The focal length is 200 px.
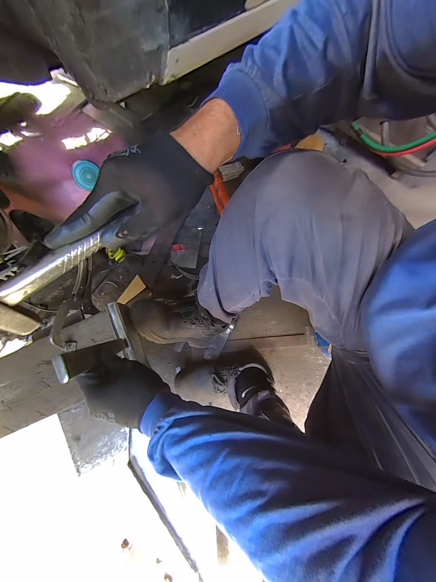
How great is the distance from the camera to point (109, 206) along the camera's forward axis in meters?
0.190

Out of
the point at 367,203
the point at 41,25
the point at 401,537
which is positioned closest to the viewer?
the point at 401,537

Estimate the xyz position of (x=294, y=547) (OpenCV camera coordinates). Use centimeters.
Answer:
(5.6, 18.8, 14.4)

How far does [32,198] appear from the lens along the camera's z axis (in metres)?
0.671

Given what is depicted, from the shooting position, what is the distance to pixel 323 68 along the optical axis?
0.634 feet

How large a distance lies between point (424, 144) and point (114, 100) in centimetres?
74.6

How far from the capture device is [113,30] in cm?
31.3

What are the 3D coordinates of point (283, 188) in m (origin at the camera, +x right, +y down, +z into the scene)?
(0.079, -0.124, 0.239)

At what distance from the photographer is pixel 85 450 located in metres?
0.404

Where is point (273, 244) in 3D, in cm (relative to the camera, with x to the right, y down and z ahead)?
(7.9, -6.6, 28.0)

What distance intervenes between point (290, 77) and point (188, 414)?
0.379 metres

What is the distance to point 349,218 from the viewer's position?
25.2cm

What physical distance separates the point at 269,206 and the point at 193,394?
0.543 m

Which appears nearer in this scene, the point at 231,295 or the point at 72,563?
the point at 231,295

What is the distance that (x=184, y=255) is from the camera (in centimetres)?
78.1

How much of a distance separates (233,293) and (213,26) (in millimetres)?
555

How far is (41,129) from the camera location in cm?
94.1

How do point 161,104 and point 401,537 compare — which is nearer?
point 401,537

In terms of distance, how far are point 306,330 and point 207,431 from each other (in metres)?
0.591

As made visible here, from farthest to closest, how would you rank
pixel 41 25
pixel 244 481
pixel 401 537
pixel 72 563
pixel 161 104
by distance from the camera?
pixel 72 563
pixel 161 104
pixel 41 25
pixel 244 481
pixel 401 537

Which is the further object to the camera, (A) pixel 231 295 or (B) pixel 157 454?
(A) pixel 231 295

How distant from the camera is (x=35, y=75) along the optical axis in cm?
47.4

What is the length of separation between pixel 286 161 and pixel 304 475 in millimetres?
327
